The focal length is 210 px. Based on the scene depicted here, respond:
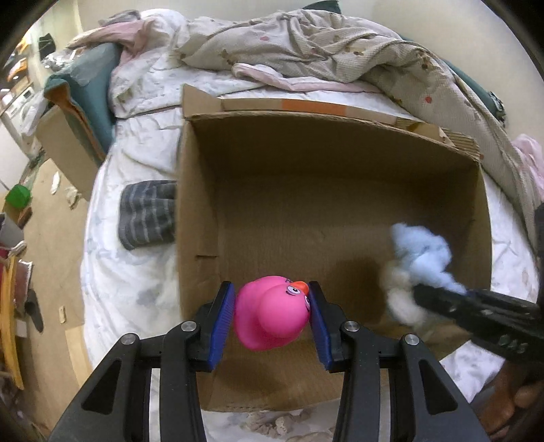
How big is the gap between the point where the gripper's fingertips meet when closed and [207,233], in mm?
64

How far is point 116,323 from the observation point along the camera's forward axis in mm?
177

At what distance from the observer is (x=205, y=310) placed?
0.090 meters

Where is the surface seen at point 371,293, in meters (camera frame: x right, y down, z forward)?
(0.110, 0.068, 0.202)

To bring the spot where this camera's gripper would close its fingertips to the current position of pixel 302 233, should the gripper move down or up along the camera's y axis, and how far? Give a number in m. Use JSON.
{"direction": "up", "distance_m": 0.033}

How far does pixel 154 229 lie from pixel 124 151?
0.737 ft

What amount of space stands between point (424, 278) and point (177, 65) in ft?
2.690

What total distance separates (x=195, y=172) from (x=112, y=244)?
19.4 centimetres

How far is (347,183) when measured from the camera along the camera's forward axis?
0.215 m

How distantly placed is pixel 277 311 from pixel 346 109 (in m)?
0.302

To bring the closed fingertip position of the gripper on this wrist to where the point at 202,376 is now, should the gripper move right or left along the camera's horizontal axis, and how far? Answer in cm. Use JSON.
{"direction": "left", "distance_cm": 4.2}

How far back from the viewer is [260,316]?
3.80 inches

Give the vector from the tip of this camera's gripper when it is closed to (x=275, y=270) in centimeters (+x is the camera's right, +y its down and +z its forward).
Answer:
(0.6, 0.3, 6.9)

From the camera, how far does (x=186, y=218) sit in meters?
0.107

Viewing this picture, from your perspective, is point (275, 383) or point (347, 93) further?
point (347, 93)

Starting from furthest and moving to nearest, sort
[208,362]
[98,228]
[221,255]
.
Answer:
1. [98,228]
2. [221,255]
3. [208,362]

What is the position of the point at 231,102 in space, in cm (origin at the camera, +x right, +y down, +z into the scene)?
(-5.4, -18.0, 24.9)

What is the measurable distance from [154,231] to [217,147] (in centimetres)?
13.6

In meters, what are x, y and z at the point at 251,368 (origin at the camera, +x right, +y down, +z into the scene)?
(-0.015, 0.112, 0.145)

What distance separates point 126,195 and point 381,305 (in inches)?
13.51

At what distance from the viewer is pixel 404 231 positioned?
0.145 meters

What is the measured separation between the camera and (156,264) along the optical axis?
216mm

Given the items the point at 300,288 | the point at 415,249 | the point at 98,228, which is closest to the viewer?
the point at 300,288

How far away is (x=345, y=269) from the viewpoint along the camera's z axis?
0.671ft

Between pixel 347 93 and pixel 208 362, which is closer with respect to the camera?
pixel 208 362

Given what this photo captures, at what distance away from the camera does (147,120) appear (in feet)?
1.153

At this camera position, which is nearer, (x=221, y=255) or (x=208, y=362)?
(x=208, y=362)
